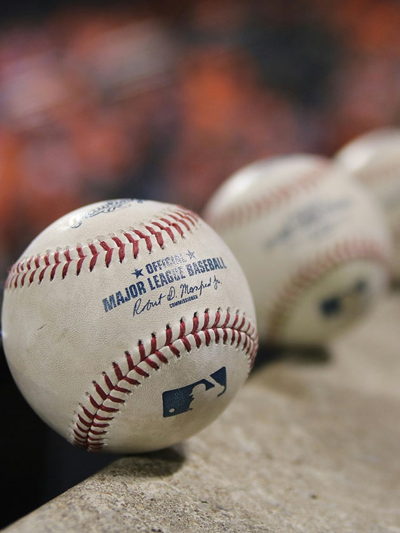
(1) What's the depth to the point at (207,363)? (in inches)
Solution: Roughly 8.4 inches from the viewpoint.
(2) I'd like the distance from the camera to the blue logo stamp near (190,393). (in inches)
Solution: It's roughly 8.4 inches from the lens.
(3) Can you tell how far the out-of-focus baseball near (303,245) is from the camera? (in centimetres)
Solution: It's 31.1 centimetres away.
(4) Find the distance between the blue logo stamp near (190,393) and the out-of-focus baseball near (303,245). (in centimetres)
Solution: They're about 11.4 centimetres apart.
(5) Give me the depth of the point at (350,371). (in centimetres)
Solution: It's 35.2 centimetres away.
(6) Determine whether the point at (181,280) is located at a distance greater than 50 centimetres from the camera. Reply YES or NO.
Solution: NO
